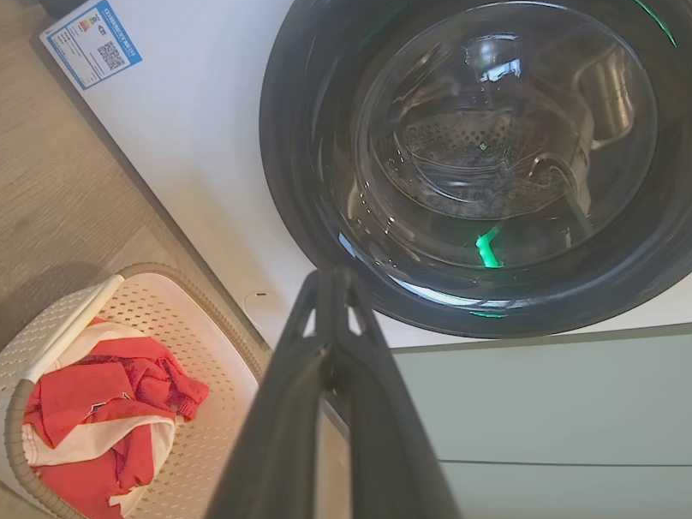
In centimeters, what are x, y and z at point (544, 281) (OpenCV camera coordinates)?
(23.6, 2.6, 50.0)

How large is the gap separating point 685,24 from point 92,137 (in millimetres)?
652

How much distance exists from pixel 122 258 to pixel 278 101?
32.2cm

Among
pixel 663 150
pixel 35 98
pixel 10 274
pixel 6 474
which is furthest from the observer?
pixel 35 98

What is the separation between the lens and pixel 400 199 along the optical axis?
0.51 m

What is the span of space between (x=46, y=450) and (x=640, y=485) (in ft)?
3.40

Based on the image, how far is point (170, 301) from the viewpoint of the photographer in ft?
1.58

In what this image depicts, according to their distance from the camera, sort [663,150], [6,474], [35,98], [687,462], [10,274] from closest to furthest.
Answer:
[6,474] < [663,150] < [10,274] < [35,98] < [687,462]

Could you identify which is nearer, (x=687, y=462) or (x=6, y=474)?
(x=6, y=474)

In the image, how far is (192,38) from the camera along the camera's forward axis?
419mm

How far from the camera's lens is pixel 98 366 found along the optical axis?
0.46 metres

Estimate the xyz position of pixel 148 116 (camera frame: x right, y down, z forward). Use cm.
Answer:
(-24.5, -17.8, 50.2)

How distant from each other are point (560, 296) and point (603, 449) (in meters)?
0.50

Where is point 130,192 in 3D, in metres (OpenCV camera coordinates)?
(-0.309, -0.096, 0.588)

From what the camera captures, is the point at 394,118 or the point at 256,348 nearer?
the point at 394,118

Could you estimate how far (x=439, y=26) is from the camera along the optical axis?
1.205 feet

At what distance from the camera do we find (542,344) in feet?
2.08

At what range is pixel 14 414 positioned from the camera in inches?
11.77

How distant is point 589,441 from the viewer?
79.6 centimetres

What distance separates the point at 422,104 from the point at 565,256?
0.791ft

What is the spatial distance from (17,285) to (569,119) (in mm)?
606

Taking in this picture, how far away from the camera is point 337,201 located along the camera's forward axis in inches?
19.36

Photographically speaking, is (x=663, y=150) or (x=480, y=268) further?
(x=480, y=268)
